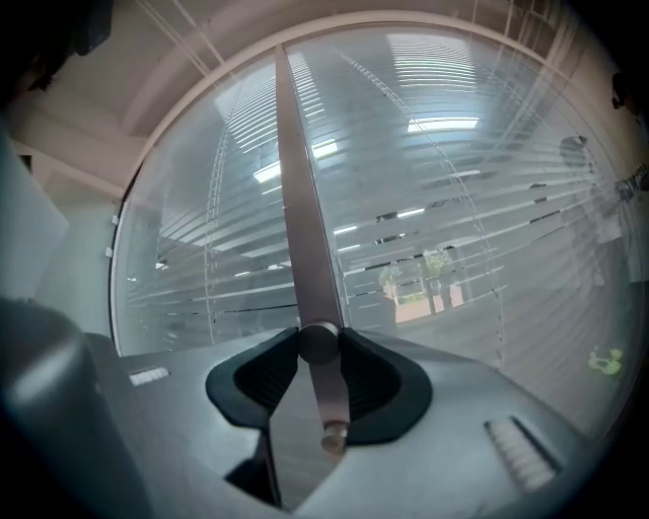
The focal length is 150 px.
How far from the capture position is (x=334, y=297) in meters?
0.10

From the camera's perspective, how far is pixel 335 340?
0.09 metres

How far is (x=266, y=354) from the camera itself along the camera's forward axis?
6.6 centimetres

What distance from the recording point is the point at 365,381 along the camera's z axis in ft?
0.22

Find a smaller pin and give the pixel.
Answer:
(332, 440)

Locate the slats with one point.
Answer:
[457, 202]

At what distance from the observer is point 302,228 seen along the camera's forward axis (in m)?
0.11

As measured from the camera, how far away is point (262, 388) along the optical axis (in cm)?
6.1

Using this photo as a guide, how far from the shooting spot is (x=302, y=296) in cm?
10.4

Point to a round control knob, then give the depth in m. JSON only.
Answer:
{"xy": [316, 343], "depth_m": 0.094}

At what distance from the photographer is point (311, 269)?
0.10m
